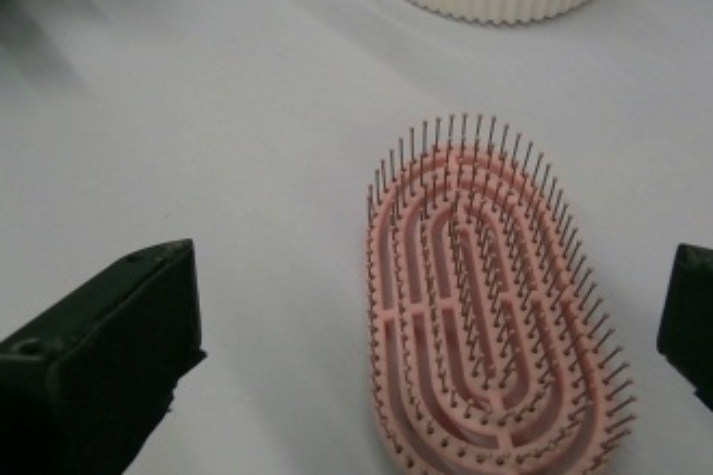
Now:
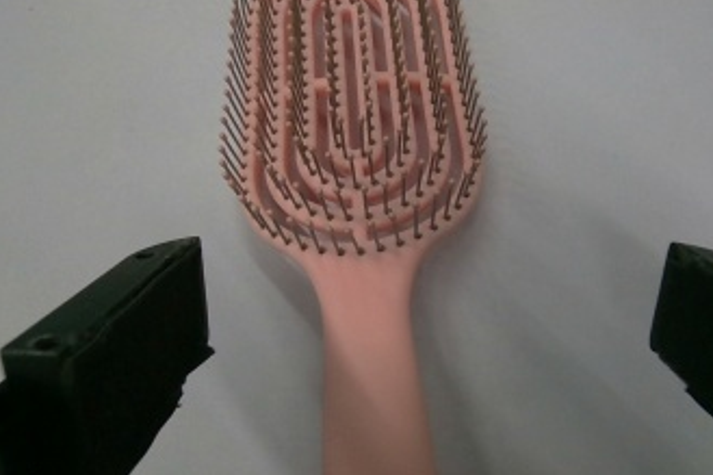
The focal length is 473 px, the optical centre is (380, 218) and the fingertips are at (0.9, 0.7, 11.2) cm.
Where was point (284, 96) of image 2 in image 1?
[412, 314]
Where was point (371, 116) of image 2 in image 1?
[501, 341]
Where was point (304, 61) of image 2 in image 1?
[429, 278]
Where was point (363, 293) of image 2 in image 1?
out of view
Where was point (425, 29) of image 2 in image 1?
[538, 246]
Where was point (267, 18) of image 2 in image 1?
[389, 233]
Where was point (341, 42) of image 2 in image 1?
[463, 262]
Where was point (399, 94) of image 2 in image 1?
[524, 317]
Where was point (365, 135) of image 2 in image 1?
[497, 362]
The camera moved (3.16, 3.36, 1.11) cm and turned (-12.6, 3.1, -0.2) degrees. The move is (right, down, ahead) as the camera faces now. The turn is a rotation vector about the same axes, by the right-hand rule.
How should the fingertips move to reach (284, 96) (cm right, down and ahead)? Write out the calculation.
In image 1: (412, 314)
Lens distortion: small
With the camera's turn undone = (412, 314) rotated by (12.6, -3.1, 0.2) degrees = (386, 209)
Disparity in y = 209 - 96 = 113 px
Pixels from centre = 209 - 218 = -9 px
Depth = (focal length * move down - pixels from centre * move ahead) / disparity = (473 * 3.36 - (-9) * 1.11) / 113 = (1589.28 - (-9.99)) / 113 = 1599.27 / 113 = 14.2 cm
Right of the camera = (x - centre x) * depth / focal length = (284 - 380) * 14.2 / 473 = -2.9 cm
Down from the camera = (y - centre y) * depth / focal length = (96 - 218) * 14.2 / 473 = -3.7 cm
From the fingertips = (right, down, depth) - fingertips = (-2.9, -3.7, 14.2) - (0.9, 0.7, 11.2) = (-3.8, -4.4, 3.0) cm
Would the fingertips close on that exact spot? no
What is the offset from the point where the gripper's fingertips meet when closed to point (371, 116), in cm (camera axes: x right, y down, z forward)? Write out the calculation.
In image 1: (501, 341)
Lens distortion: small
With the camera's turn undone = (501, 341) rotated by (12.6, -3.1, 0.2) degrees = (470, 234)
Disparity in y = 234 - 116 = 118 px
Pixels from centre = 234 - 218 = 16 px
Depth = (focal length * move down - pixels from centre * move ahead) / disparity = (473 * 3.36 - 16 * 1.11) / 118 = (1589.28 - 17.76) / 118 = 1571.52 / 118 = 13.3 cm
Right of the camera = (x - centre x) * depth / focal length = (371 - 380) * 13.3 / 473 = -0.3 cm
Down from the camera = (y - centre y) * depth / focal length = (116 - 218) * 13.3 / 473 = -2.9 cm
From the fingertips = (right, down, depth) - fingertips = (-0.3, -2.9, 13.3) - (0.9, 0.7, 11.2) = (-1.2, -3.6, 2.1) cm
Would the fingertips close on that exact spot? no
